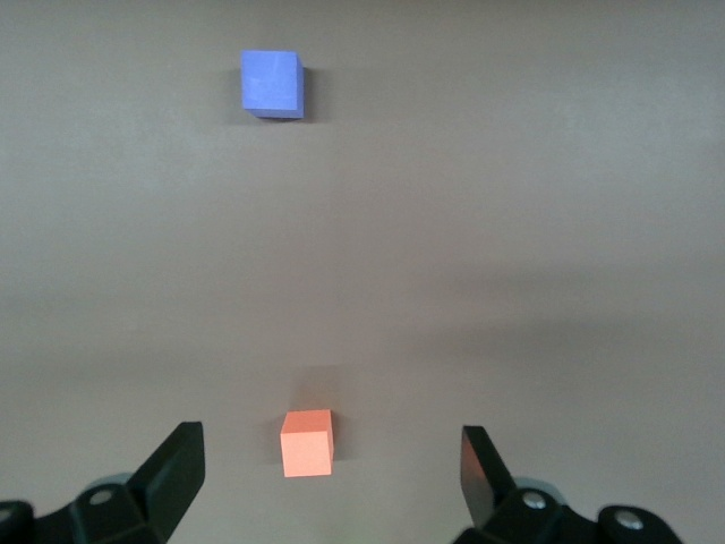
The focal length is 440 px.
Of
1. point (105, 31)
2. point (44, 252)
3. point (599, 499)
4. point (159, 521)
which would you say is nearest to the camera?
point (159, 521)

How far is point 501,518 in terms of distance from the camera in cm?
10.0

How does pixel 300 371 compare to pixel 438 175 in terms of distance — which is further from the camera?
pixel 300 371

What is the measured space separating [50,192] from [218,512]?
1.632 feet

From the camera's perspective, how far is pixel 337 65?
1.730 ft

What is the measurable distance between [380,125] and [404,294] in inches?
8.56

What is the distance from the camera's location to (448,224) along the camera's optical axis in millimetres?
567

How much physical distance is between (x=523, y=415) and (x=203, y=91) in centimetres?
60.5

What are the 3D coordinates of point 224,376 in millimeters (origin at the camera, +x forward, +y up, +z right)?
(599, -141, -192)

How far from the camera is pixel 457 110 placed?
0.540 m

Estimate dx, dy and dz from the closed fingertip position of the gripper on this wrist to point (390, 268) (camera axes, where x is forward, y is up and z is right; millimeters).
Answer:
(412, 67, 43)

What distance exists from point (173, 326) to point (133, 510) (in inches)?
20.39

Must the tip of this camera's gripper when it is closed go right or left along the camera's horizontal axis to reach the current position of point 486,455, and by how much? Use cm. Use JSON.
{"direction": "right", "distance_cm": 4.6}

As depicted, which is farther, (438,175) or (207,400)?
(207,400)

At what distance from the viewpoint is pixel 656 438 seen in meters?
0.633

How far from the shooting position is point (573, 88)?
0.539m

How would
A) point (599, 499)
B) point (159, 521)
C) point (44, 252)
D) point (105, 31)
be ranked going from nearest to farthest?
point (159, 521) → point (105, 31) → point (44, 252) → point (599, 499)

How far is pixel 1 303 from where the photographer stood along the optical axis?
1.870 ft

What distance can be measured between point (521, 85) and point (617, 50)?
0.407ft

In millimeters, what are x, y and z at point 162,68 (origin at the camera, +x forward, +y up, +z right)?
(523, 247, -244)

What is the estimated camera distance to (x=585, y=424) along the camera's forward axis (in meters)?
0.626

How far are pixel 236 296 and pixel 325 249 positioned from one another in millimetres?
134

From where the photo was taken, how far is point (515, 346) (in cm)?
60.0

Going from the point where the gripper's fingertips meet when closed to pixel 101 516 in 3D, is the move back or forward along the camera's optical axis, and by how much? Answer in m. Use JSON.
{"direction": "back", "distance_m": 0.065}

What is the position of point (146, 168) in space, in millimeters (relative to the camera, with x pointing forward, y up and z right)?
(544, 132, -273)

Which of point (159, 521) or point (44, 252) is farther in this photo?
point (44, 252)

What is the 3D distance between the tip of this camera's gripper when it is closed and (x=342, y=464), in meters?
0.513
